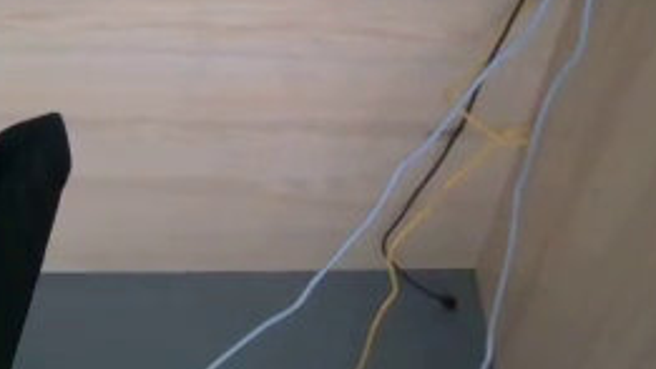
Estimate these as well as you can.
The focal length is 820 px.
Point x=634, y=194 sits 78 cm from the camera.
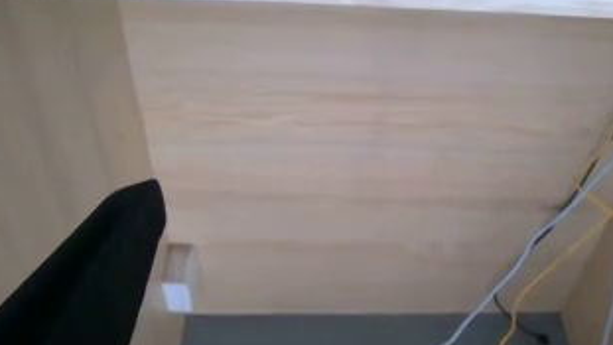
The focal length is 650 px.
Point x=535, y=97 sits 89 cm from the camera.
